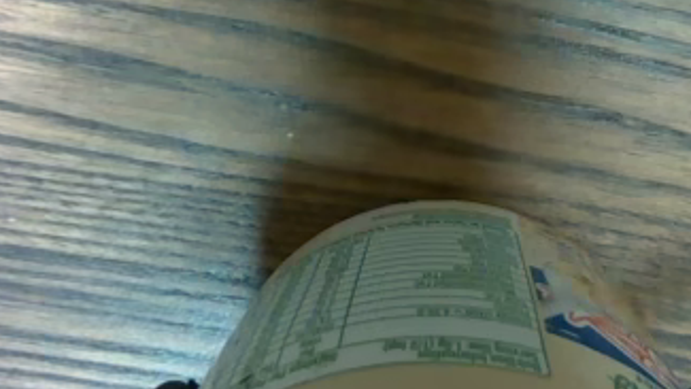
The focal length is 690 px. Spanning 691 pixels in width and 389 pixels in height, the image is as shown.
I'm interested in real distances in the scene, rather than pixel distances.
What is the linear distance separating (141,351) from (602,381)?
0.083 metres

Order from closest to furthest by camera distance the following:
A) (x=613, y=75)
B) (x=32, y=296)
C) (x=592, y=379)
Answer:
(x=592, y=379)
(x=613, y=75)
(x=32, y=296)

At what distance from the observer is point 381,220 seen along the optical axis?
0.347 feet

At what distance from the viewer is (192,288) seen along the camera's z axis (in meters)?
0.120

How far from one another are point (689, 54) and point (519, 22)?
0.026m

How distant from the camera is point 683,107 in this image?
0.099m

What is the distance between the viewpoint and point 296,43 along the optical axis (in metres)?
0.104

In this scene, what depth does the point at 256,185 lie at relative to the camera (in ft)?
0.368

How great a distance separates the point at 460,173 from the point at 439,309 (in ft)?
0.116

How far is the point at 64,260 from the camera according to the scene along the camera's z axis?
0.397 feet

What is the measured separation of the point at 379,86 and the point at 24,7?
0.053m

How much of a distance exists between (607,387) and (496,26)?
5.5cm

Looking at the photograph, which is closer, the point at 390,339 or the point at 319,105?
the point at 390,339

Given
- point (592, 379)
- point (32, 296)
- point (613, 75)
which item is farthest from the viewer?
point (32, 296)

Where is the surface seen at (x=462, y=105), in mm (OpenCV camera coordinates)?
(18, -14, 104)

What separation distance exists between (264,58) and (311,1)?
0.011m

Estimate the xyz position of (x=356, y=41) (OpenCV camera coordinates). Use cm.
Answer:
(0.2, -2.3, 10.3)

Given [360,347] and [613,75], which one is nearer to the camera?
[360,347]

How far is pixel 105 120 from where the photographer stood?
11.2 centimetres

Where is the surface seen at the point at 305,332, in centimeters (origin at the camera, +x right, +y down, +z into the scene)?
(-0.4, 1.5, 7.9)

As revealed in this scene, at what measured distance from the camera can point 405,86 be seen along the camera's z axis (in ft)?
0.341

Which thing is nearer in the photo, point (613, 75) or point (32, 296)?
point (613, 75)

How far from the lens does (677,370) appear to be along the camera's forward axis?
0.113 m
